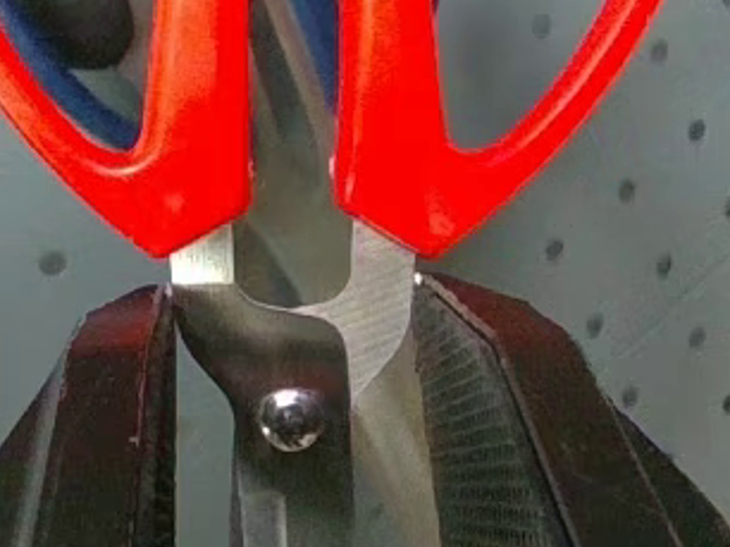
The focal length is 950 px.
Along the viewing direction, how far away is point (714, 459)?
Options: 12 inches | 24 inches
12 inches
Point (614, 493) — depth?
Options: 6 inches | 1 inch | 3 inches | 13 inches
3 inches
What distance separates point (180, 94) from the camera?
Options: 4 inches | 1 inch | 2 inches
4 inches
